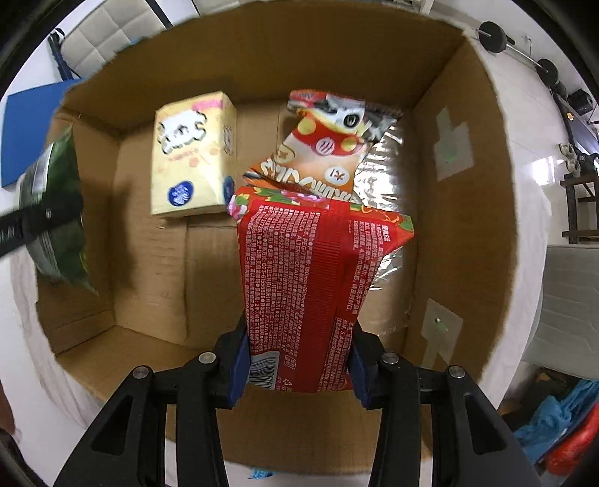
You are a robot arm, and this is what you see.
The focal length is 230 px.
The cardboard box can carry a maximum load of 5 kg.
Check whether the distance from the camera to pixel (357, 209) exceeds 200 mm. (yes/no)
no
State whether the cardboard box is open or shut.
Open
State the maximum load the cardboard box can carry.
The cardboard box can carry a maximum load of 5 kg.
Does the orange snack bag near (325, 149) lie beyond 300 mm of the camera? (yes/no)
no
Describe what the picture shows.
A black gripper holds a red package over an open cardboard box containing a pale yellow pack and another colourful snack bag, while a second gripper at the left holds a green package.
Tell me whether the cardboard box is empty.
No, there are packaged items in the cardboard box.
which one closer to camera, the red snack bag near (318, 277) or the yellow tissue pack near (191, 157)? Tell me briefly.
The red snack bag, by the look of it.
